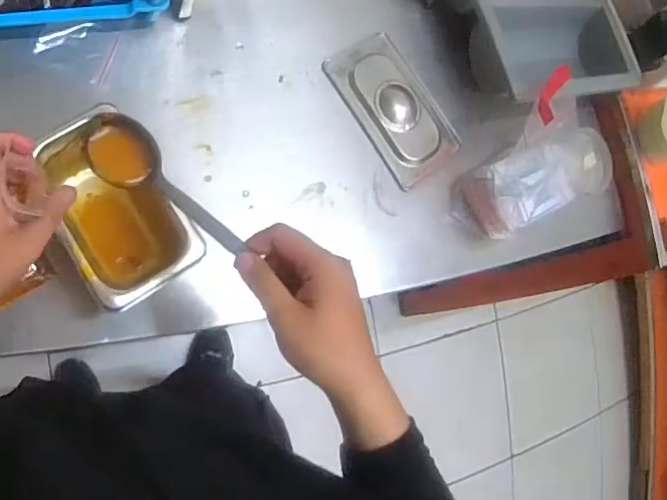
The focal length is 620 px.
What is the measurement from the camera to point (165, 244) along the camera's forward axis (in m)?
0.608

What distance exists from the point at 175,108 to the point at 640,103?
0.727m

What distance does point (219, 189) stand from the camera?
0.647 meters

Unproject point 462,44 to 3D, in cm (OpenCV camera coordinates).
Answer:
(19.0, -26.0, 79.6)

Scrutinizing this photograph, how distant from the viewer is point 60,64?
597 millimetres

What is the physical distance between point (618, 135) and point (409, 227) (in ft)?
1.347

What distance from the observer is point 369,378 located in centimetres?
39.3

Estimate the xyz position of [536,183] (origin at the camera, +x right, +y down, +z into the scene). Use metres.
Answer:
(0.239, -0.066, 0.680)

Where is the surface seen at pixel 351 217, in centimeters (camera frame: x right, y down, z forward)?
(2.1, -3.5, 69.8)

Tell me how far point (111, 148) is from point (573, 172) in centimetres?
59.5

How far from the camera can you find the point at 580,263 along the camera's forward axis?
1.072m

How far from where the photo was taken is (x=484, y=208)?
72.9 centimetres

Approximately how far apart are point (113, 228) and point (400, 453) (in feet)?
1.184

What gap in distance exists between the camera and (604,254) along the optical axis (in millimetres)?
1017

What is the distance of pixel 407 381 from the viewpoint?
164.9 cm

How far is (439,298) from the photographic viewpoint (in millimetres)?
1395
